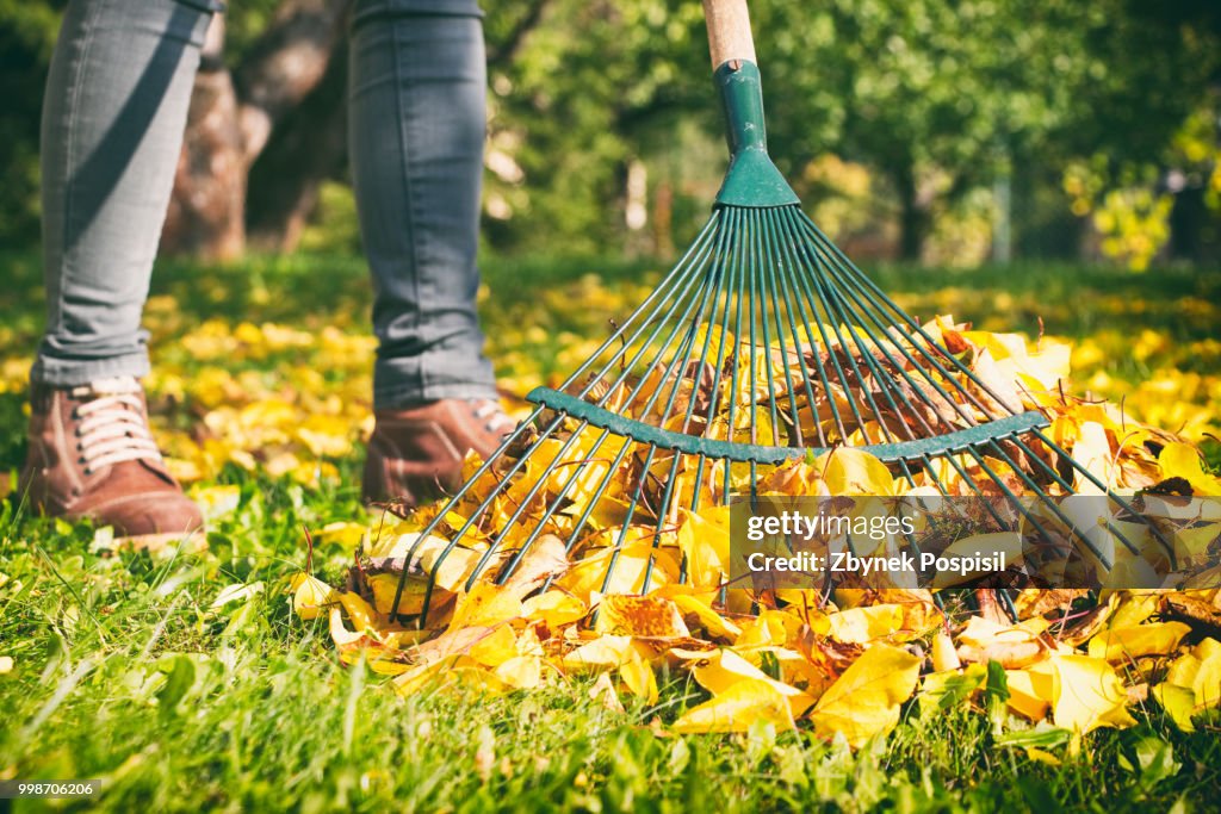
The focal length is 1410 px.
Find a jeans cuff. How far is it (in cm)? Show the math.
Pixel: (429, 395)
Endpoints: (373, 399), (495, 389)
Apparent size = sqrt((495 - 373)^2 + (399 - 389)^2) = 122 px
Actual size: about 12.4 cm
Depth = focal length * actual size / apparent size = 1410 * 12.4 / 122 = 143.3 cm
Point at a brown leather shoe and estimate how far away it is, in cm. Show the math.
Pixel: (104, 461)
Endpoints: (31, 391), (183, 538)
Apparent size = sqrt((183 - 31)^2 + (538 - 391)^2) = 211 px
Actual size: about 20.3 cm
Depth = focal length * actual size / apparent size = 1410 * 20.3 / 211 = 135.7 cm
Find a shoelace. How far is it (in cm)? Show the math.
Pixel: (112, 424)
Endpoints: (104, 383), (119, 463)
Apparent size = sqrt((119 - 104)^2 + (463 - 383)^2) = 81 px
Actual size: about 8.0 cm
Depth = focal length * actual size / apparent size = 1410 * 8.0 / 81 = 139.3 cm
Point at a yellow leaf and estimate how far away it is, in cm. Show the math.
Pixel: (739, 710)
Endpoints: (674, 721), (787, 702)
Apparent size = sqrt((787 - 674)^2 + (721 - 702)^2) = 115 px
Actual size: about 8.2 cm
Depth = focal length * actual size / apparent size = 1410 * 8.2 / 115 = 100.5 cm
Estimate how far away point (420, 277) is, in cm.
145.7
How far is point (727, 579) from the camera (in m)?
1.11
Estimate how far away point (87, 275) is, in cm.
135.8
